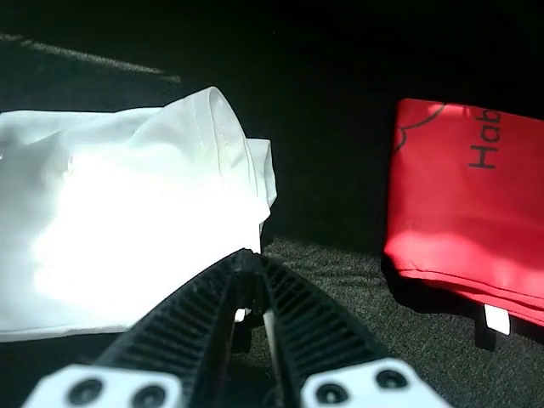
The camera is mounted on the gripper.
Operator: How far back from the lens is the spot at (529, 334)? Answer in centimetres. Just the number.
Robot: 25.4
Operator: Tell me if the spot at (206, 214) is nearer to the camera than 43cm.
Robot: Yes.
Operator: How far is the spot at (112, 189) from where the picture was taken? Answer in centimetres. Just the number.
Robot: 23.6
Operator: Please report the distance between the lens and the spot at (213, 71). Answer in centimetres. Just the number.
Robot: 28.9
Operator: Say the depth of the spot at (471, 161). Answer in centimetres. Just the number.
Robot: 25.9
